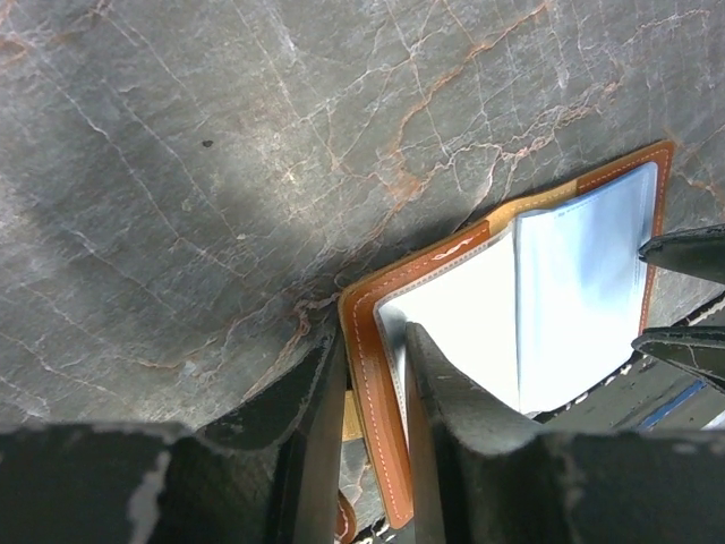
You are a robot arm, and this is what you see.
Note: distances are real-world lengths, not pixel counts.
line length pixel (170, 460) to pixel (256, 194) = 96 millimetres
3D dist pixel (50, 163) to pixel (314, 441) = 78 millimetres
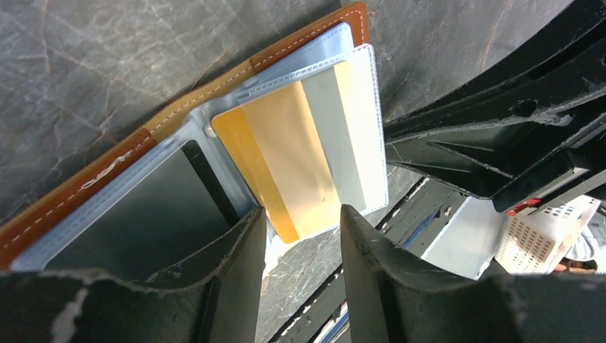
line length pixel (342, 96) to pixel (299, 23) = 36 millimetres
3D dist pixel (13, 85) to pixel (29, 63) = 7 millimetres
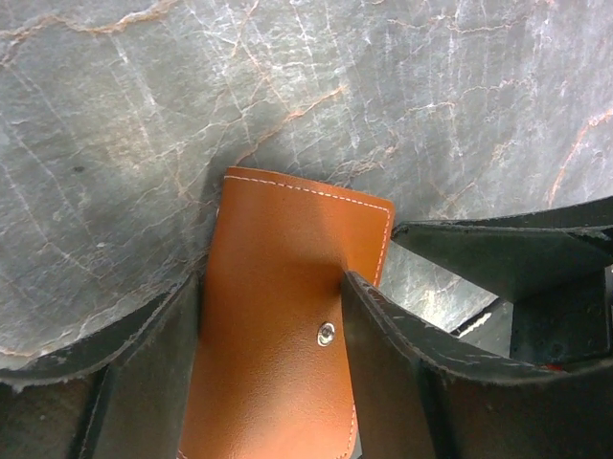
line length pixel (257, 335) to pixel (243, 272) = 22 millimetres
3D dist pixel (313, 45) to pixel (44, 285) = 124 millimetres
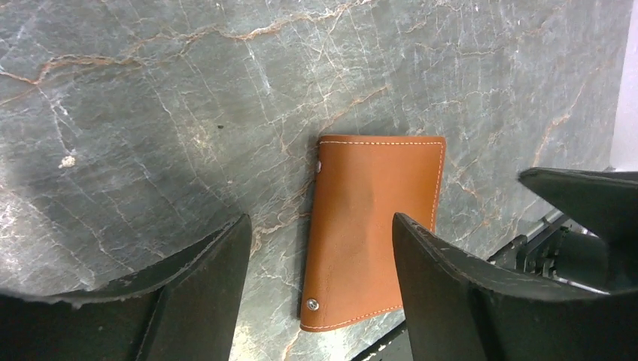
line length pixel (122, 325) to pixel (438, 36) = 233 millimetres
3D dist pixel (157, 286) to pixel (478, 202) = 281 millimetres
